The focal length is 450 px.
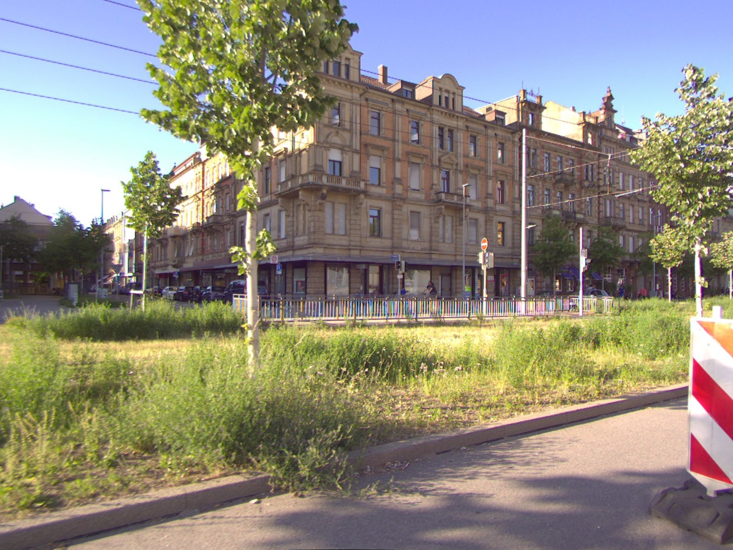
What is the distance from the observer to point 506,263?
42511 mm

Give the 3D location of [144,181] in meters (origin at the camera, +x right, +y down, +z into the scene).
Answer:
(-7.07, -2.86, 14.05)

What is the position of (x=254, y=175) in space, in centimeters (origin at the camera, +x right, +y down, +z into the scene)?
(-116, -99, 461)

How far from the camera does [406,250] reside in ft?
124

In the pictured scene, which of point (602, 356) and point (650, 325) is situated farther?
point (650, 325)

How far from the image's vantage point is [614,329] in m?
10.8

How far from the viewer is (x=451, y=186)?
4103cm

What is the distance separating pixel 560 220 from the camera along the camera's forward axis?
50278 millimetres

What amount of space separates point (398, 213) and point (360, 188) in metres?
4.87

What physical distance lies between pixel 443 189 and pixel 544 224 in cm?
1011

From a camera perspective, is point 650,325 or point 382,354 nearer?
point 382,354

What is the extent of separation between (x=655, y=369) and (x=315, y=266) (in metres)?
26.9

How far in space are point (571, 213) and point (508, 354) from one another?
157ft

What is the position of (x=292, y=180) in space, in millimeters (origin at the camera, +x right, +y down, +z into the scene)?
(-5473, -6654, 33002)

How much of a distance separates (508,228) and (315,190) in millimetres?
21970

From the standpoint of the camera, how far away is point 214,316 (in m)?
14.1

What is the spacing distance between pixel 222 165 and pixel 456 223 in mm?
37775

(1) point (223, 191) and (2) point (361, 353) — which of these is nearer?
(2) point (361, 353)

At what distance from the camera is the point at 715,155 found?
33.1 ft

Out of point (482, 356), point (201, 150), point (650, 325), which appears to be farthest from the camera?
point (650, 325)

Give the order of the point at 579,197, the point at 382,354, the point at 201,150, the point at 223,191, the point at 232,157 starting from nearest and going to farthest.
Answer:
the point at 232,157, the point at 201,150, the point at 382,354, the point at 223,191, the point at 579,197

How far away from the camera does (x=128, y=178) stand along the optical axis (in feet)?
44.7

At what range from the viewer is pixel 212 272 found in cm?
4842
